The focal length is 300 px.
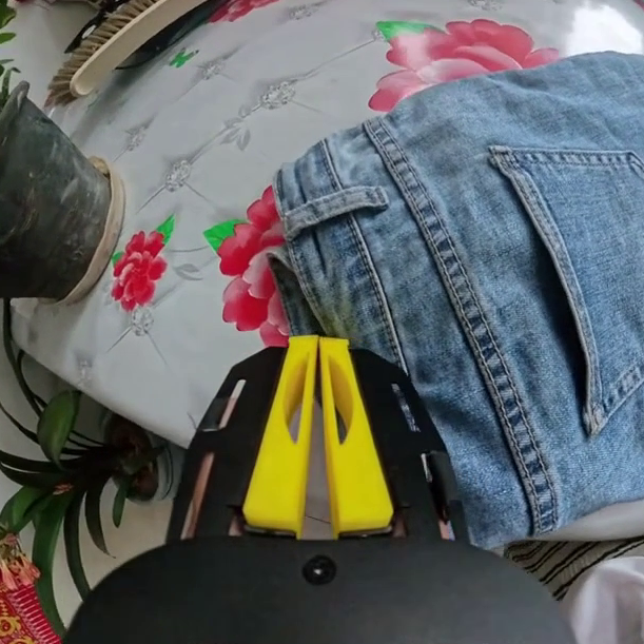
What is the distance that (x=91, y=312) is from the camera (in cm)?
31.2

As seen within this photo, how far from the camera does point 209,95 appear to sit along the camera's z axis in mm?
289

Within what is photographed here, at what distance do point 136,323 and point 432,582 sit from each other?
0.331m

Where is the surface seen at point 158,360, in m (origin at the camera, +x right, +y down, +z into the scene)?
(-0.164, 0.037, 0.269)

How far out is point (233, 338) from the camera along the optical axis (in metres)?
0.245

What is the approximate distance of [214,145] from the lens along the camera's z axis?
27.7cm

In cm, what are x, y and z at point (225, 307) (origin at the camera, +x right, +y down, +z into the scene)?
(-8.5, -1.3, 25.1)

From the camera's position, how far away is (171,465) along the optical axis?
70.2 cm

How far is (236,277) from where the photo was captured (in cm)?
25.2

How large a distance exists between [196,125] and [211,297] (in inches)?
8.54

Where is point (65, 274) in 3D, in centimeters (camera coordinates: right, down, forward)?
(-29.5, -5.9, 26.5)

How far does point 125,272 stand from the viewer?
29.8cm

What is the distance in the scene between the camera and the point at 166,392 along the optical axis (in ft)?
0.869

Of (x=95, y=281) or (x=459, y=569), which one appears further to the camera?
(x=95, y=281)

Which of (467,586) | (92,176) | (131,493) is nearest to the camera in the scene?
(467,586)

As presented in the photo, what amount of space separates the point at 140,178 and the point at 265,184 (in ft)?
0.632

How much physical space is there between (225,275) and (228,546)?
9.28 inches

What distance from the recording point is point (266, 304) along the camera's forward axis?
0.240m

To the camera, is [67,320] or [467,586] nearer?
[467,586]

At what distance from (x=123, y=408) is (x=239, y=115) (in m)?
0.350

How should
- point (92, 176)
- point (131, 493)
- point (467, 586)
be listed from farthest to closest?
point (131, 493) > point (92, 176) > point (467, 586)

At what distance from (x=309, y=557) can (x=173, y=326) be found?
0.266 metres

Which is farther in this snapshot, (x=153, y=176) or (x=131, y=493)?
(x=131, y=493)
